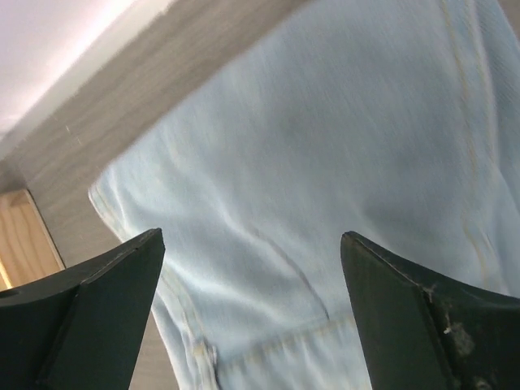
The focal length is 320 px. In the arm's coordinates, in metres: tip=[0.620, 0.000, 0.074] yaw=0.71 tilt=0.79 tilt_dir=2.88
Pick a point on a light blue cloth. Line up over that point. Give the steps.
Light blue cloth: pixel (325, 146)
Going straight down, the gripper lands at: (277, 220)
Error right in the picture: about 0.025 m
Error up in the picture: about 0.042 m
Picture right, in the arm's axes = (cos(yaw), sin(yaw)) = (cos(0.71), sin(0.71)) = (0.758, 0.652)
Picture up, in the arm's axes = (-sin(yaw), cos(yaw)) = (-0.652, 0.758)
Move = error right * picture right + error up * picture up = 0.025 * (0.758, 0.652) + 0.042 * (-0.652, 0.758) = (-0.008, 0.048) m
Target = tip + move = (0.620, 0.000) + (-0.008, 0.048) = (0.612, 0.048) m
Distance to move = sqrt((-0.008)^2 + 0.048^2) = 0.049 m
Lined up before moving (within 0.02 m)? 0.049 >= 0.02, so no
